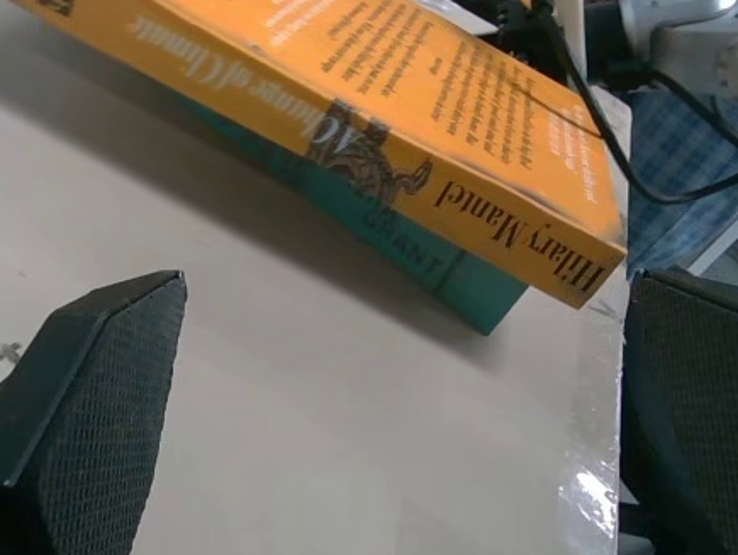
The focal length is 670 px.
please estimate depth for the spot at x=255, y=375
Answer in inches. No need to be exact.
Depth: 8 in.
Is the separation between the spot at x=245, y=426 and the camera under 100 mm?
no
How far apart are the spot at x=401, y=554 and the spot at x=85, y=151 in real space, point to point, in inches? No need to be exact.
I'd say 7 in.
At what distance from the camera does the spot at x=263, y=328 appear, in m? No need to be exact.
I'd estimate 0.22 m.
